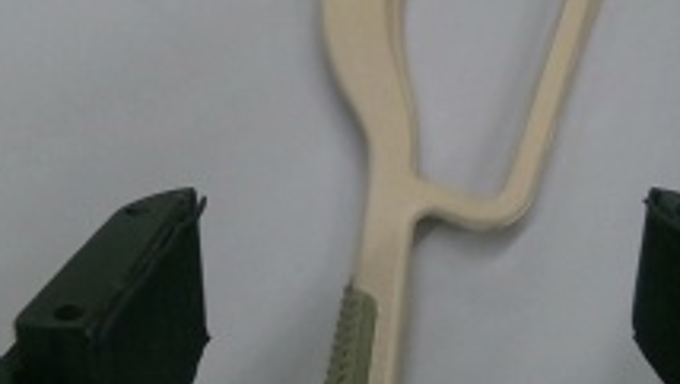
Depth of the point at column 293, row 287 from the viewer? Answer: 151 mm or so.
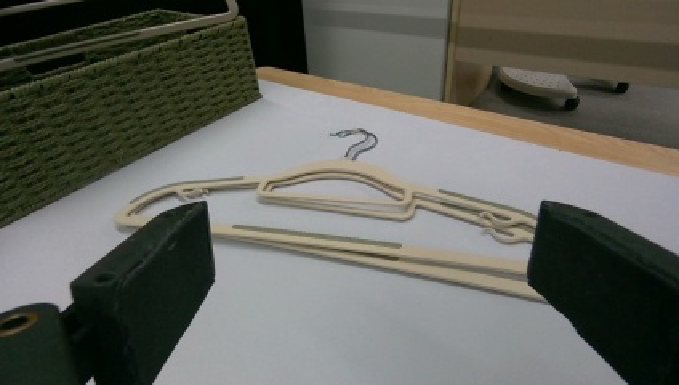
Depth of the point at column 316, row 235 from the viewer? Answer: 302 mm or so.
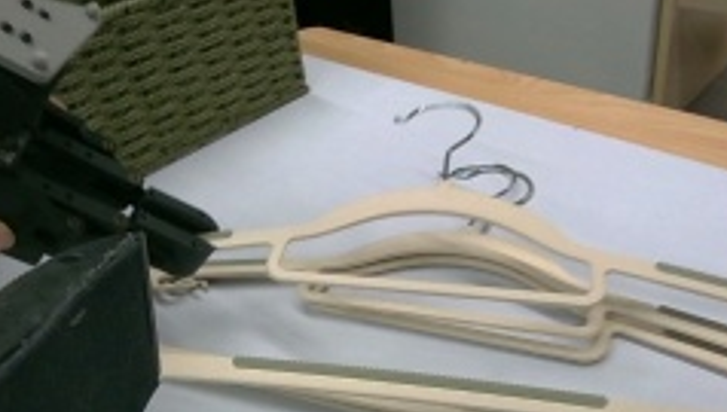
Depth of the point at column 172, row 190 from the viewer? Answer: 470 mm or so.
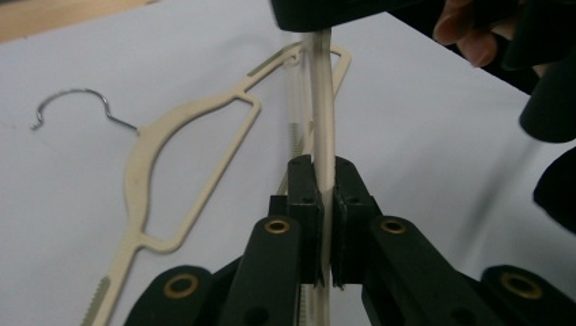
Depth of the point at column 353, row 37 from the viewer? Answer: 371 mm or so.
